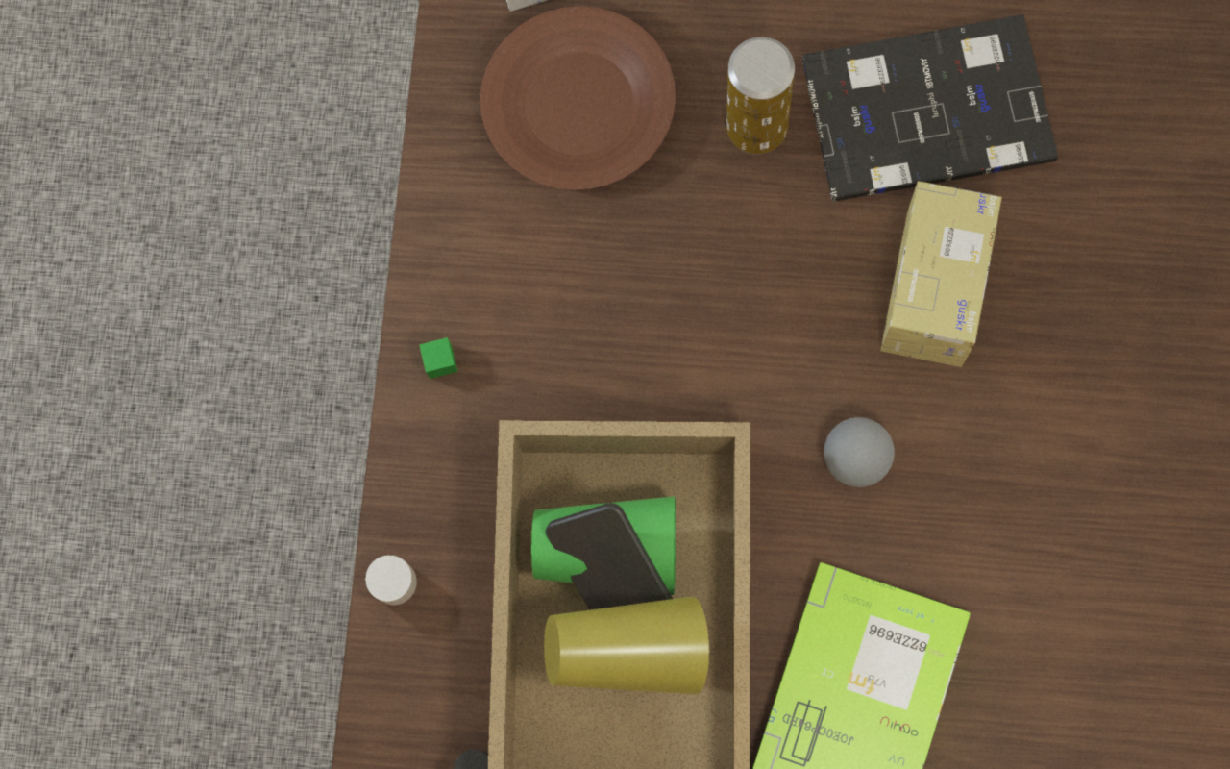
the cylinder located at column 391, row 580 distance to camera: 1.50 meters
camera depth of the can located at column 759, row 94: 1.47 meters
camera depth of the book located at column 928, row 108: 1.58 meters
